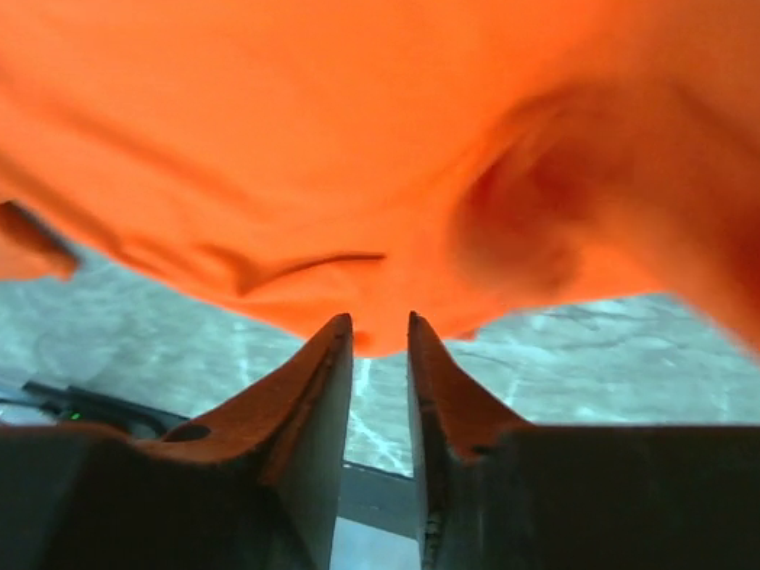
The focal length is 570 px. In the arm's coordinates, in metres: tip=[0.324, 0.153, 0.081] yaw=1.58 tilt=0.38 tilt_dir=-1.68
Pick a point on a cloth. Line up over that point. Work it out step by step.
Cloth: pixel (466, 116)
Going straight down, the gripper lands at: (448, 193)
Gap right in the image: about 0.001 m
Gap up in the image: about 0.023 m
Image right, in the arm's axes = (cos(yaw), sin(yaw)) = (cos(1.58), sin(1.58)) = (-0.009, 1.000)
Image up, in the arm's axes = (-sin(yaw), cos(yaw)) = (-1.000, -0.009)
Move = gap right * image right + gap up * image up = 0.001 * (-0.009, 1.000) + 0.023 * (-1.000, -0.009) = (-0.023, 0.001) m
Target = tip + move = (0.324, 0.153) + (-0.023, 0.001) = (0.301, 0.154) m
Length of the move = sqrt((-0.023)^2 + 0.001^2) = 0.023 m
Lined up before moving (within 0.02 m)? 0.023 >= 0.02, so no
